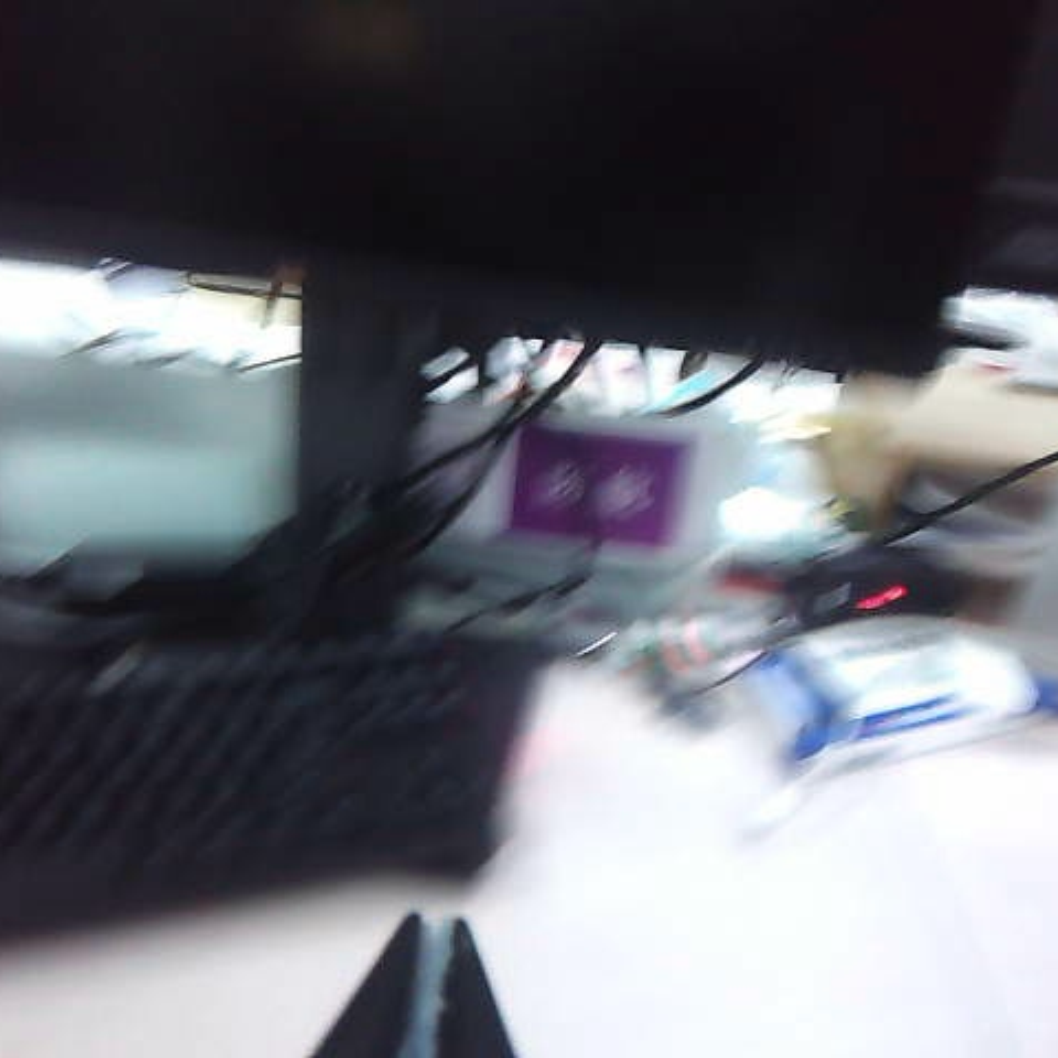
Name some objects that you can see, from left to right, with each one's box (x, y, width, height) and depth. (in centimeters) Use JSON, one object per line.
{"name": "black cable", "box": [390, 339, 212, 157], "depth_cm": 60.0}
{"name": "purple sign", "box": [509, 425, 176, 122], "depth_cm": 62.0}
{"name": "black cable", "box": [672, 617, 130, 82], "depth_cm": 67.3}
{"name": "black electronic device", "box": [782, 544, 183, 84], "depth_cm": 66.5}

